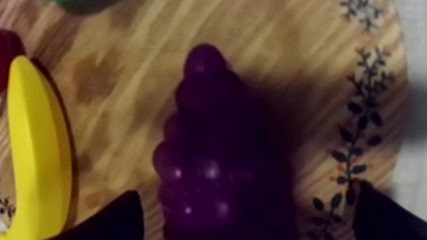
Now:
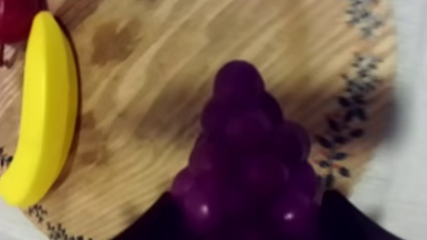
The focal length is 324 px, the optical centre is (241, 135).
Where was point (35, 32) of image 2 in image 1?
[13, 79]
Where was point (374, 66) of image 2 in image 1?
[383, 61]
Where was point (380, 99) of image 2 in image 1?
[396, 98]
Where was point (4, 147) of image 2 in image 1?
[9, 198]
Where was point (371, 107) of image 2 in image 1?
[386, 110]
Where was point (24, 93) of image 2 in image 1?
[12, 142]
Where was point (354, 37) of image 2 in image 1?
[354, 31]
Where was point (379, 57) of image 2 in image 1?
[386, 51]
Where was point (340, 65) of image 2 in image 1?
[344, 66]
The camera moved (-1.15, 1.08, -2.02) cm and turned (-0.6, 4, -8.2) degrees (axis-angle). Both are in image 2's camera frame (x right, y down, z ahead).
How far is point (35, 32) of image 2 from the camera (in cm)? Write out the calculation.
In image 1: (13, 79)
Lens distortion: too large to triangulate
Depth by eye ~ 16.9 cm
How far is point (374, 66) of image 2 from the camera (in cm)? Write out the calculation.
In image 1: (383, 61)
Lens distortion: too large to triangulate
Depth by eye ~ 16.8 cm
